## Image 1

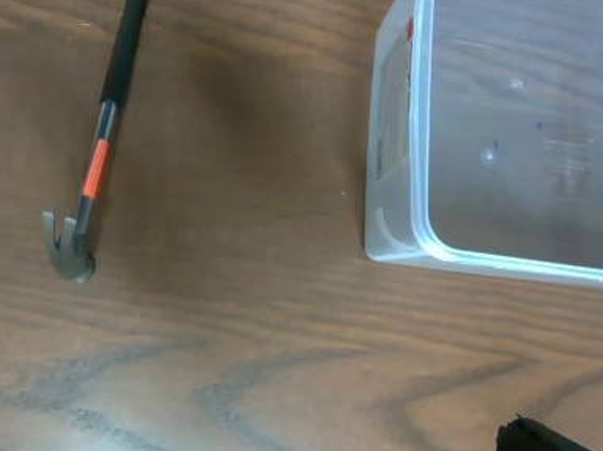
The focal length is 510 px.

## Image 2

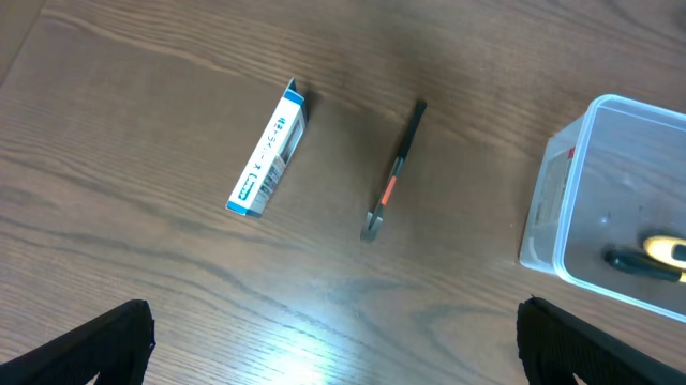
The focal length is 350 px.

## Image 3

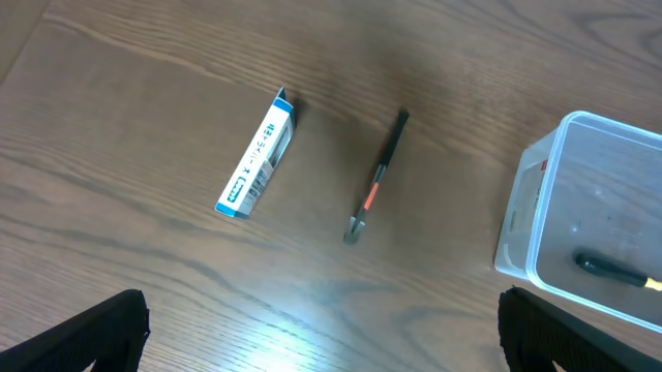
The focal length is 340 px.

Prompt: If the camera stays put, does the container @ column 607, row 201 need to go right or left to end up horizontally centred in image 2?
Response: left

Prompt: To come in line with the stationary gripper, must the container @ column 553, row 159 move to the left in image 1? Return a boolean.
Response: true

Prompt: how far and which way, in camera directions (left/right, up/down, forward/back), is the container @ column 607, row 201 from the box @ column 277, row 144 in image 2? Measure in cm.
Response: right by 37.8 cm, down by 5.8 cm, forward by 6.0 cm

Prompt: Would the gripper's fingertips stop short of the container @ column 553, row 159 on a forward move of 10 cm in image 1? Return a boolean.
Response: true

